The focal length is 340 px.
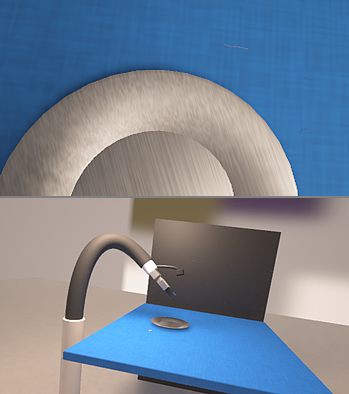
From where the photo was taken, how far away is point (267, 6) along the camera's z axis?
0.280 m

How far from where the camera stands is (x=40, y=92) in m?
0.268

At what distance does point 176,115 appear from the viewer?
0.827 ft

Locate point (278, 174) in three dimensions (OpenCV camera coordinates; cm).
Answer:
(7.3, 5.4, 23.4)

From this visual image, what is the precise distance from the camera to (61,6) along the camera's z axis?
0.932 ft

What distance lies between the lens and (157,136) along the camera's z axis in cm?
25.4

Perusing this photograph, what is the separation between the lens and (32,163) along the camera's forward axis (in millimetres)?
243

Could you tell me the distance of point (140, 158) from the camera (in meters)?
0.251

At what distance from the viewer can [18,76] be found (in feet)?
0.891

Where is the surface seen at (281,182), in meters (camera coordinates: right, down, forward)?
(0.075, 0.059, 0.233)

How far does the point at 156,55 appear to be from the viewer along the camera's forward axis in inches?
10.73
